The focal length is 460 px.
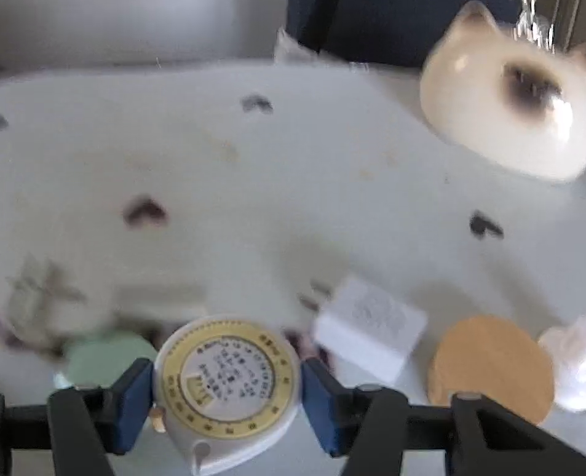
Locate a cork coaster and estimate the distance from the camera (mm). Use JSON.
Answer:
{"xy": [492, 369], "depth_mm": 198}

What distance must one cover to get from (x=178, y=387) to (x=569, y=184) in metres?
0.389

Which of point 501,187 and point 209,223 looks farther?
point 501,187

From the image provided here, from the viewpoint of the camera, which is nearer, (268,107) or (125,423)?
(125,423)

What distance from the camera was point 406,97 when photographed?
0.442 meters

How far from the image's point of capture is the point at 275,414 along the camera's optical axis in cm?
11.8

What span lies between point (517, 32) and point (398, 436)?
0.370 meters

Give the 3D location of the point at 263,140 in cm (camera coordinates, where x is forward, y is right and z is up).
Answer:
(35.8, -2.2, 7.8)

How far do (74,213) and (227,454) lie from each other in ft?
0.735

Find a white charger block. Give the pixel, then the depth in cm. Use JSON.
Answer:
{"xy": [369, 333], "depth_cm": 20.5}

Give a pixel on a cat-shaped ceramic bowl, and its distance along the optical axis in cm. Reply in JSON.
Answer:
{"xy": [511, 105], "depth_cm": 32.9}

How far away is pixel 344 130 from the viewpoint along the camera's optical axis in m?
0.381

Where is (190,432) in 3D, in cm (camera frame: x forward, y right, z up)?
(11.2, -2.6, -5.2)

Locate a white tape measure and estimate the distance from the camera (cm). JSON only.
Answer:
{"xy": [225, 382], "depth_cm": 12.1}

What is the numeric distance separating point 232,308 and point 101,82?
322mm

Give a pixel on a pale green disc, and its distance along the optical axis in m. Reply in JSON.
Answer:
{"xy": [105, 360], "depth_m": 0.190}

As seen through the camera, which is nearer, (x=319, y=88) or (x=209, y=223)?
(x=209, y=223)

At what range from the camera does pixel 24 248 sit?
25.1cm

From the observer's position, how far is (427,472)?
17.7cm

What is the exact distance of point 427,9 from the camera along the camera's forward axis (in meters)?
0.612

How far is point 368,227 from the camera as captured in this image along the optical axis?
292 millimetres

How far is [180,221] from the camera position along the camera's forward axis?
28.1 centimetres
